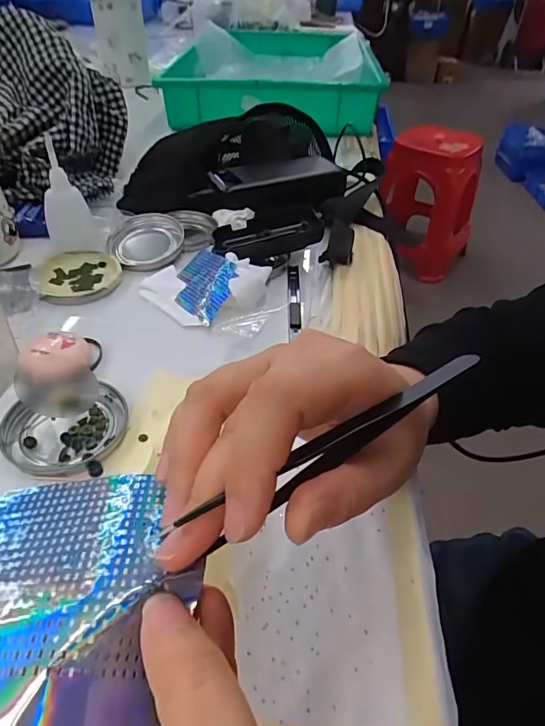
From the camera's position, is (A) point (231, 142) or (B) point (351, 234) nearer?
(B) point (351, 234)

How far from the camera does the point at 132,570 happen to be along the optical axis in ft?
0.469

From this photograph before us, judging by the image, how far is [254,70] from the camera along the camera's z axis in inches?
45.12

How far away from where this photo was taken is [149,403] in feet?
1.080

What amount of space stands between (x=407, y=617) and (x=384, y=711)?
44mm

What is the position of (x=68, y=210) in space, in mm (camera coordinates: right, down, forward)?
(-203, -152, 466)

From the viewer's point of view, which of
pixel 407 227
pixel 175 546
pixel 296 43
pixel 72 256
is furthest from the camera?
pixel 407 227

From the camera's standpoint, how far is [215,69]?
1064 mm

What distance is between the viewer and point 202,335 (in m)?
0.391

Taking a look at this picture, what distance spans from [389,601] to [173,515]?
0.470 ft

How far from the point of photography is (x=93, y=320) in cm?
39.5

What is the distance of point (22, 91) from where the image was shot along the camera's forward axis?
557 mm

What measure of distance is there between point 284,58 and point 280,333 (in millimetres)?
995

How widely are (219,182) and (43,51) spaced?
0.250 meters

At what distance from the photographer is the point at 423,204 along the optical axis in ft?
7.325

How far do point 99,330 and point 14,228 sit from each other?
0.168m

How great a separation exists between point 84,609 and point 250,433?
0.069 m

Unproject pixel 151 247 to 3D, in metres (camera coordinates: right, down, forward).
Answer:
(-0.129, -0.123, 0.503)

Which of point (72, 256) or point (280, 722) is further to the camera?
point (72, 256)

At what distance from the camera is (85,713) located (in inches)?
4.61

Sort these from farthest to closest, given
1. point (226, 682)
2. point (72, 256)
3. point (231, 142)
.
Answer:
point (231, 142)
point (72, 256)
point (226, 682)

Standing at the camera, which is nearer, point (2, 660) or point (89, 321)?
point (2, 660)

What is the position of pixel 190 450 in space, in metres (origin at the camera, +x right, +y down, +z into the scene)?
(-0.028, 0.030, 0.159)
